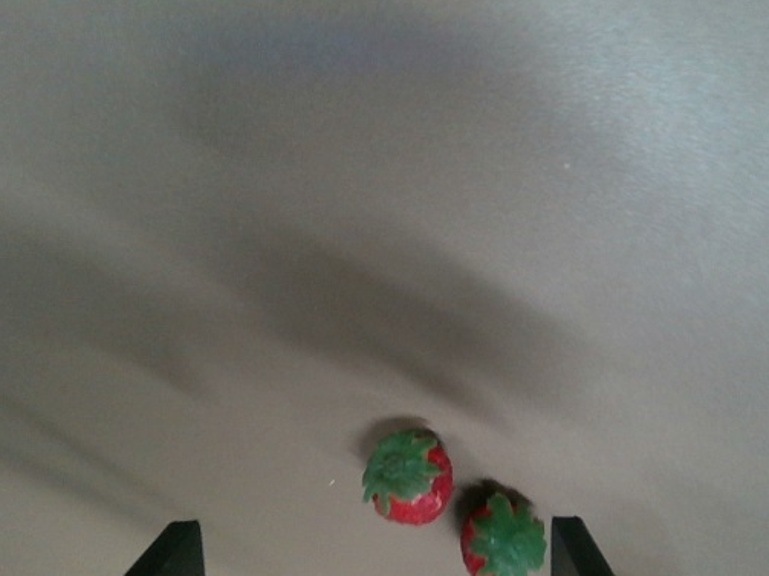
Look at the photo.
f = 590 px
> How far does the arm still need to advance before the fingertips are even with the green-topped strawberry at <408, 466>, in mm?
41 mm
> What's the image-vertical offset of the green-topped strawberry at <408, 466> from the gripper's line in the wrist camera, in mm?
6 mm up
> How big is the sideways gap from the hand to the green-topped strawberry at <408, 466>, and which way, in mm?
8 mm to the right
